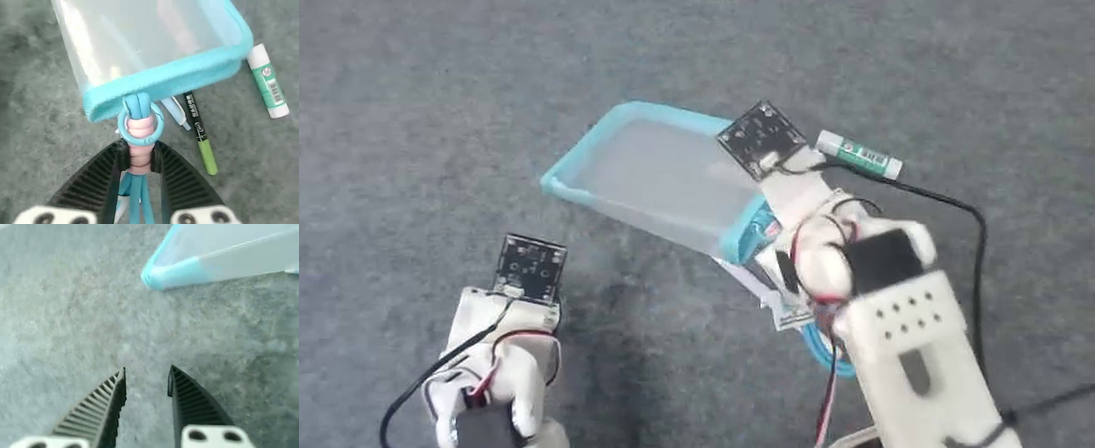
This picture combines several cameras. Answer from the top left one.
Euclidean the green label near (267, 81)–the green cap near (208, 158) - 10.8 cm.
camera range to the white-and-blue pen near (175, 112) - 22.3 cm.
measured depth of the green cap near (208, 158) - 23.0 cm.
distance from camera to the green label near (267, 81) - 23.6 cm.
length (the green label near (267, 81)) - 4.7 cm.
